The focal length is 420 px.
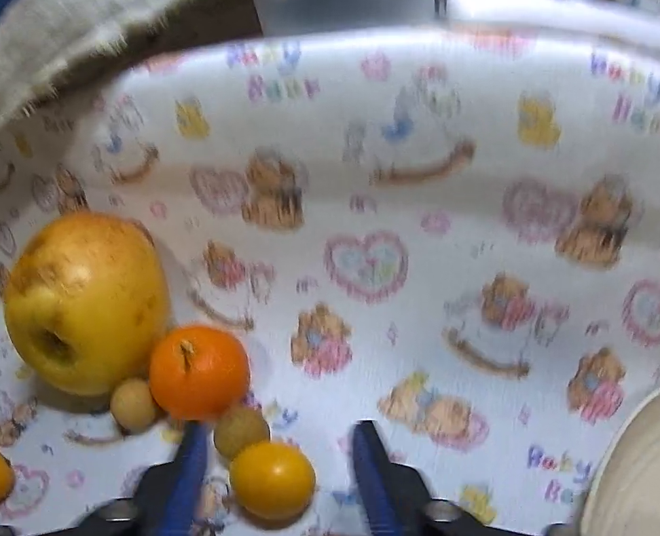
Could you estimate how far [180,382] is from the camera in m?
0.157

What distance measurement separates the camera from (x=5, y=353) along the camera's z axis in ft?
0.740

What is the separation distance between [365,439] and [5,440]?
0.658ft

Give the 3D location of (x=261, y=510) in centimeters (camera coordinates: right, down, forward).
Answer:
(-2.2, 8.4, 12.6)

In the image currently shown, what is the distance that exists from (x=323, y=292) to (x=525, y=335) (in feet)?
0.302

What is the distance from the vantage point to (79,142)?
0.184m

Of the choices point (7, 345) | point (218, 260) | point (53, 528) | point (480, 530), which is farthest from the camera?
point (7, 345)

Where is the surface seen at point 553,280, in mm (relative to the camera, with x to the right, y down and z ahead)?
(90, 2, 150)

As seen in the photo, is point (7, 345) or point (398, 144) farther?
point (7, 345)

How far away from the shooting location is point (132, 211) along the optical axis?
203 mm

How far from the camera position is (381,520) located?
0.076m

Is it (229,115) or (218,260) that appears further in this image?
(218,260)

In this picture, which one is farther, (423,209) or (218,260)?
(218,260)

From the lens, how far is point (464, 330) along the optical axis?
0.172 meters

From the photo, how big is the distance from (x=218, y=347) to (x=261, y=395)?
3.5 cm

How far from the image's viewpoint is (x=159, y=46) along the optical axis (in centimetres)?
17.0

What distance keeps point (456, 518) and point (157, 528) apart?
2.34 inches

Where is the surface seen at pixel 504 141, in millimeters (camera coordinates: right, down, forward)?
(61, -45, 131)

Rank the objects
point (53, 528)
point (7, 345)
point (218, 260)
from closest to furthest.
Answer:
point (53, 528) < point (218, 260) < point (7, 345)

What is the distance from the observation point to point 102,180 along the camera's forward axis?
7.64 inches

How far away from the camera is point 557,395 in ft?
0.524

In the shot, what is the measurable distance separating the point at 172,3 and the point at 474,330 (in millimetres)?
195

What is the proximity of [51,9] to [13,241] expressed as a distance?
0.609 ft
